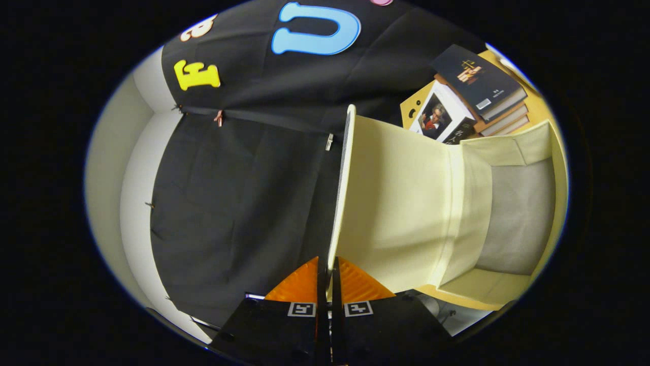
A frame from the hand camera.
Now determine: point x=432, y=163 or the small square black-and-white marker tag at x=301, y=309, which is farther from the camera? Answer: Point x=432, y=163.
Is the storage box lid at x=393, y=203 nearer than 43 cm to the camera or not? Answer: Yes.
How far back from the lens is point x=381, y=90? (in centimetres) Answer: 61.8 cm.
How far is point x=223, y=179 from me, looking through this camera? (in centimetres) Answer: 82.4 cm.
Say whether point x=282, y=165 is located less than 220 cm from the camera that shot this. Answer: Yes.
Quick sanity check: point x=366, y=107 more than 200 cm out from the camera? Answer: No.
